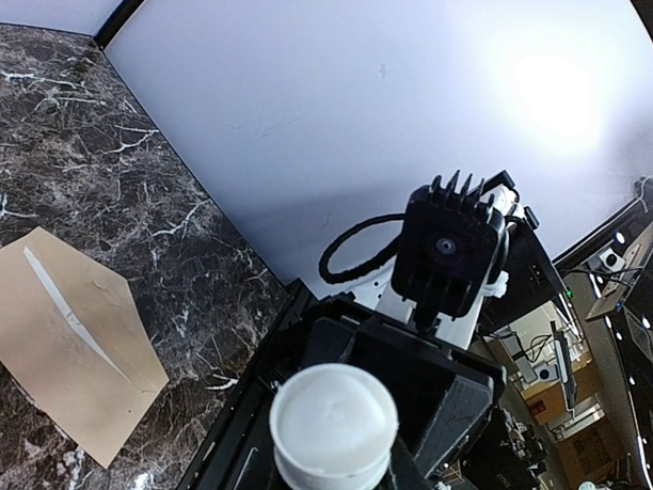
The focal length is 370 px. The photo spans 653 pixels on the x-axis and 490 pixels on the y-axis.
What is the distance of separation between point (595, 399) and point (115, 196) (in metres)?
6.86

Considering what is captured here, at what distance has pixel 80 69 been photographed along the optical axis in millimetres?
507

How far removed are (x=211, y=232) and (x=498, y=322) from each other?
0.50m

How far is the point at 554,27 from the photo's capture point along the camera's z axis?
0.51 meters

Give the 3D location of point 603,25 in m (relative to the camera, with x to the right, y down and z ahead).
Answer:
(0.546, -0.432, 0.484)

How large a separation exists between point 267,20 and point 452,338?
0.67m

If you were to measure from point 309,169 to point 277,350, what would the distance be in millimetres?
344

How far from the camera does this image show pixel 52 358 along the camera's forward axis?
25.5cm

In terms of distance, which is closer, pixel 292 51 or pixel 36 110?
pixel 36 110

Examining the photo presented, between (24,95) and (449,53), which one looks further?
(449,53)

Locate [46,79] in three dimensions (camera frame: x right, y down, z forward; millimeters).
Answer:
(-443, -263, 420)

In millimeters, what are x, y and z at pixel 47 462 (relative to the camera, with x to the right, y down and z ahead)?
(-224, 175, 197)

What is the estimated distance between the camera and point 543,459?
281.1 centimetres

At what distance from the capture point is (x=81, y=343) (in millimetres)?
290

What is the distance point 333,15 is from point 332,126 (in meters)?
0.22

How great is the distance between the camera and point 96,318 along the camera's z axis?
319mm

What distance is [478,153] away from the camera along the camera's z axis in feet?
2.04

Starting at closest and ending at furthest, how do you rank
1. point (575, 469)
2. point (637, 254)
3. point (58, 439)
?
1. point (58, 439)
2. point (637, 254)
3. point (575, 469)

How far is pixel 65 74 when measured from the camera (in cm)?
46.7

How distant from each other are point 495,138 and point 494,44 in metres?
0.18

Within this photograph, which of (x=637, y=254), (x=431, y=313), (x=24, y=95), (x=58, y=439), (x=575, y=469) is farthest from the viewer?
(x=575, y=469)

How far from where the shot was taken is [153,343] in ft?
1.23
